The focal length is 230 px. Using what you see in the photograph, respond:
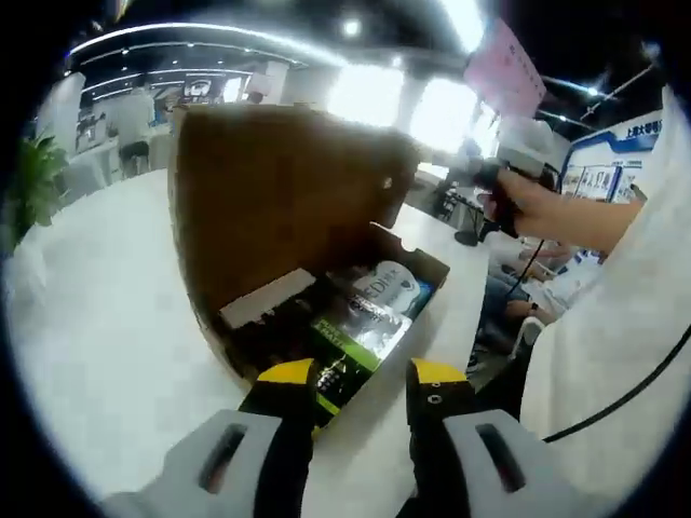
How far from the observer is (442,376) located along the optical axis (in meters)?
0.089

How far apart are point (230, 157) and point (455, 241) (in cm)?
67.1

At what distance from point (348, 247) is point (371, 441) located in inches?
10.38

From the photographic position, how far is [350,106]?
3.821 m

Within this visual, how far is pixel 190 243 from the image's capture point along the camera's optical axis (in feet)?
0.406

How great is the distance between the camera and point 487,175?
9.34 inches

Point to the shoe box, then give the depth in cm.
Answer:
[428,270], 33.8 cm

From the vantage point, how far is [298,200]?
19.6 cm

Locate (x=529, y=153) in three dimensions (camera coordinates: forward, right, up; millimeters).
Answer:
(182, 196, 125)

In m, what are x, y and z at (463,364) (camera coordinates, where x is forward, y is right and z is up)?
(0.290, 0.157, -0.149)

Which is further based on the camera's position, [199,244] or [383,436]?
[383,436]

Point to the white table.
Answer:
(96,324)

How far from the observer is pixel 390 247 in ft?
1.177

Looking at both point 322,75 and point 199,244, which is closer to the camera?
point 199,244

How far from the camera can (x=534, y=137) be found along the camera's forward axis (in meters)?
0.170

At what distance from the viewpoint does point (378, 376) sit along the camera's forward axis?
252 millimetres

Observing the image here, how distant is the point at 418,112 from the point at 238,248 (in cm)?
461.5

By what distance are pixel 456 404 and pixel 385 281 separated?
23.2cm

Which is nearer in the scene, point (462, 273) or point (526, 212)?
point (526, 212)
